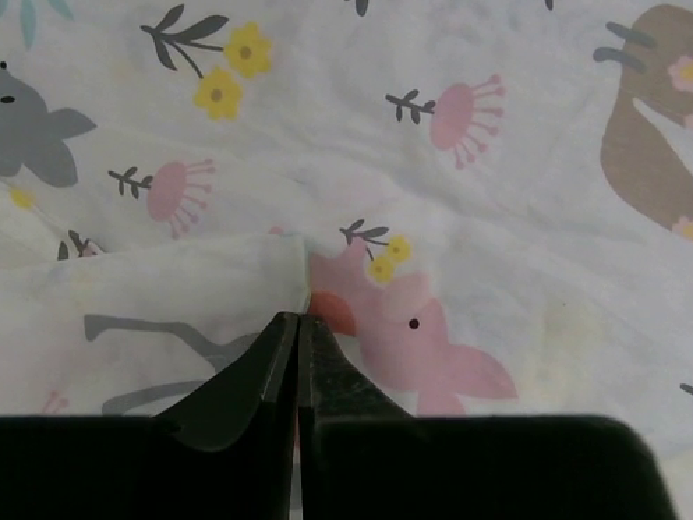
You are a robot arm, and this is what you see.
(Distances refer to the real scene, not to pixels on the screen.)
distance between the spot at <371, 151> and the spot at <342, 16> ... 0.038 meters
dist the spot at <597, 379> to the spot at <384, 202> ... 0.070 meters
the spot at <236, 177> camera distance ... 0.152 meters
